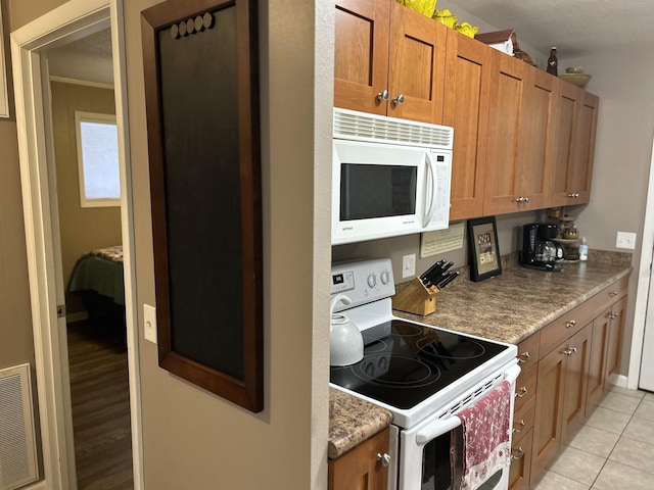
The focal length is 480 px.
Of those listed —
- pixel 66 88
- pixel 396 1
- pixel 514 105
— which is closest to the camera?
pixel 396 1

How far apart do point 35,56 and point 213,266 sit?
139cm

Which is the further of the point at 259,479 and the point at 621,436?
the point at 621,436

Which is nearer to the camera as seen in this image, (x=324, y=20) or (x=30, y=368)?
(x=324, y=20)

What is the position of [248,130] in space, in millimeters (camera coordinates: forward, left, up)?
(1023, 167, 246)

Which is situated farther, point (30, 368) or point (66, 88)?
point (66, 88)

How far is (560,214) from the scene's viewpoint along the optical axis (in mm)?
3578

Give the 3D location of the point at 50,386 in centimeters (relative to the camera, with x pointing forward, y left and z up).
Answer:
(208, 120, -62)

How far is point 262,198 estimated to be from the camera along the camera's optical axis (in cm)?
105

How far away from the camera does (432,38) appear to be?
1.85m

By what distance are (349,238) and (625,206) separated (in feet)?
9.39

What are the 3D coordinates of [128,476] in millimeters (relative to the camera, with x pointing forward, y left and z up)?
(2428, 1007, -1173)

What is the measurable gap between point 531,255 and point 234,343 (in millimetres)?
2692

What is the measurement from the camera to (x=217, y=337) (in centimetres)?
121

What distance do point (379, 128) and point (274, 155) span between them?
0.66 meters

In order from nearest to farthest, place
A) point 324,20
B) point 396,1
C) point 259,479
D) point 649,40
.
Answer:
point 324,20 < point 259,479 < point 396,1 < point 649,40

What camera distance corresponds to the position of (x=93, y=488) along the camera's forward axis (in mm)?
2328

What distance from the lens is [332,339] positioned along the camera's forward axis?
5.17ft

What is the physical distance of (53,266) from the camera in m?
2.04

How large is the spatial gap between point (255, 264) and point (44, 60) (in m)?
1.55

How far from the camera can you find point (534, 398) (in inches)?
84.0

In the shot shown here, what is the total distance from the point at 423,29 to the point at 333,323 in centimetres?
114

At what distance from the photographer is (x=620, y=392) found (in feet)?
11.5
